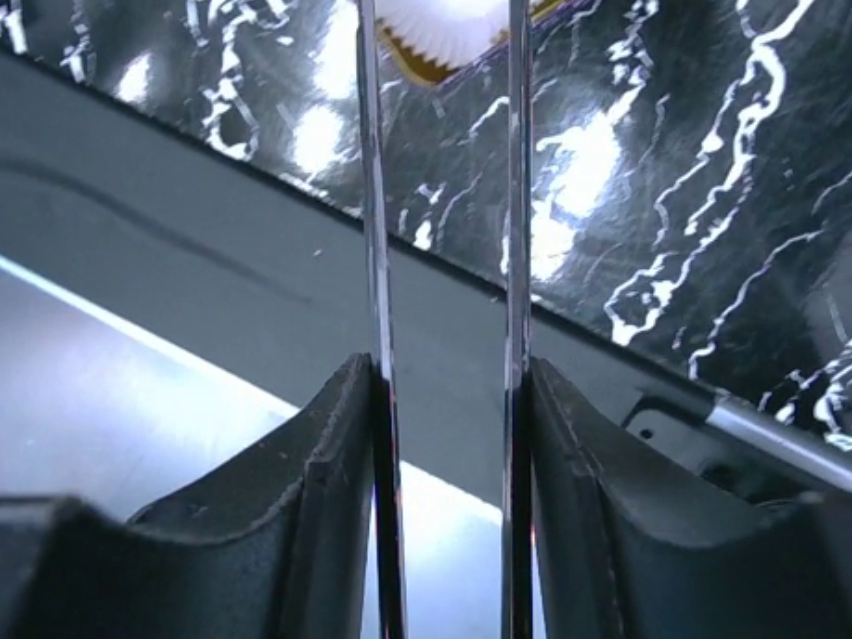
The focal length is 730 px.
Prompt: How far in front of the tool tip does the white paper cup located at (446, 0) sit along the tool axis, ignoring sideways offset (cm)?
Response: 17.5

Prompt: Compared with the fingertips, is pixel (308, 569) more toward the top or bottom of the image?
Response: bottom

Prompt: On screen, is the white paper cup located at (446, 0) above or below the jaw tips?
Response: above

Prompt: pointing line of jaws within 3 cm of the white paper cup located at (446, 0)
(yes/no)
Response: yes

